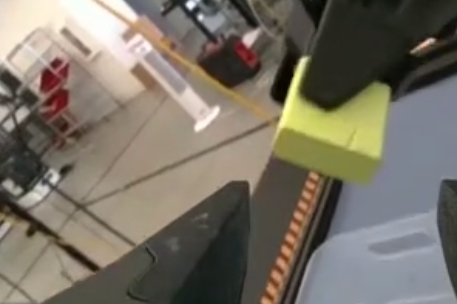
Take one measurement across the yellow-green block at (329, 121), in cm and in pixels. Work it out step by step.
Physical size: about 2.9 cm
Endpoints: (285, 106), (383, 139)
Apparent size = sqrt((383 - 285)^2 + (139 - 106)^2) = 103 px
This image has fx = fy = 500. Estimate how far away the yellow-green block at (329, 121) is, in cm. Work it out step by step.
Depth = focal length * physical size / apparent size = 500 * 2.9 / 103 = 14.1 cm
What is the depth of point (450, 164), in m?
0.50
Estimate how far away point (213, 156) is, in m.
3.46
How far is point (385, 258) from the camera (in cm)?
38.7
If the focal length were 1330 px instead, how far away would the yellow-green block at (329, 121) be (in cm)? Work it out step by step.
Depth = focal length * physical size / apparent size = 1330 * 2.9 / 103 = 37.4 cm
